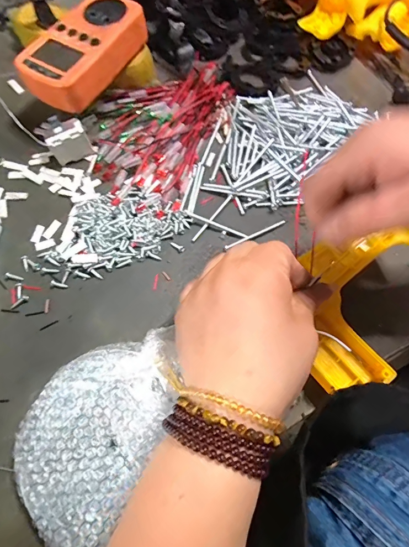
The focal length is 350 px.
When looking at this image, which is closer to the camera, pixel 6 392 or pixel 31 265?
pixel 6 392

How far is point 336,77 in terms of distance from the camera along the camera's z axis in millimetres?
427

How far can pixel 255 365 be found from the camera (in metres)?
0.17

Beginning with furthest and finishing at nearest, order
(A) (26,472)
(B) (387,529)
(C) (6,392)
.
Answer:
(C) (6,392) → (A) (26,472) → (B) (387,529)

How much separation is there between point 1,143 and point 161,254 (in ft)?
0.69

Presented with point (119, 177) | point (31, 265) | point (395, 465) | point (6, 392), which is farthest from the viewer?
point (119, 177)

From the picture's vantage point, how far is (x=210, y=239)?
319 millimetres

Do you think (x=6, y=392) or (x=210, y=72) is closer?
(x=6, y=392)

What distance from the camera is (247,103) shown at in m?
0.39

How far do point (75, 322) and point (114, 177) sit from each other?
0.15 m

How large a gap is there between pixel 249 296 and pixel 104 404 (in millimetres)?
120

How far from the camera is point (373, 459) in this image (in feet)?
0.62

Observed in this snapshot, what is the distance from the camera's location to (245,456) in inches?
6.13

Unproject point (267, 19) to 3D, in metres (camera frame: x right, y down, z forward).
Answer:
(0.077, -0.306, 0.428)

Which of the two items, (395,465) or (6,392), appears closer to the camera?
(395,465)

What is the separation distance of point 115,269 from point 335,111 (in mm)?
288

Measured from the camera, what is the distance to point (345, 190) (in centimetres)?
19.0

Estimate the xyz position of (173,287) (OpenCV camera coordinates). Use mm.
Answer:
(-27, 12, 296)

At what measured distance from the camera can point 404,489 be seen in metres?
0.16

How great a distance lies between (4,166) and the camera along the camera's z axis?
1.133 feet

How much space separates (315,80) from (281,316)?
366mm

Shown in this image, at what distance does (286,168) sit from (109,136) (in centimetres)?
18.4

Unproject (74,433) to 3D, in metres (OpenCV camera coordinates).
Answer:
(-0.084, 0.103, 0.223)
